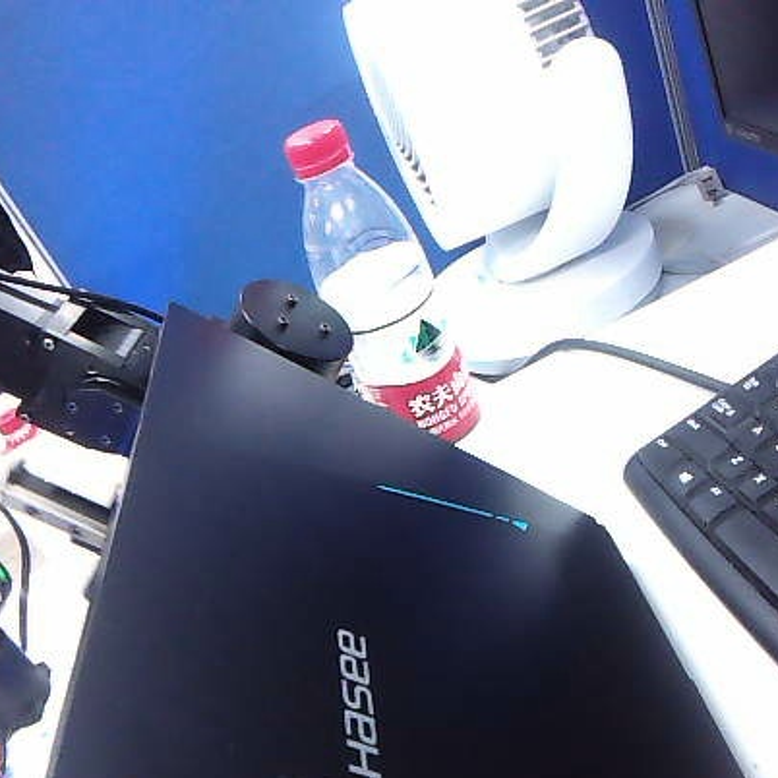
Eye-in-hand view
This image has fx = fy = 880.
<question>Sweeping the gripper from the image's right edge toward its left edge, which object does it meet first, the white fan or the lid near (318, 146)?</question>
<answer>the white fan</answer>
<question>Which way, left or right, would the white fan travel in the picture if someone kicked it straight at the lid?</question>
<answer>left</answer>
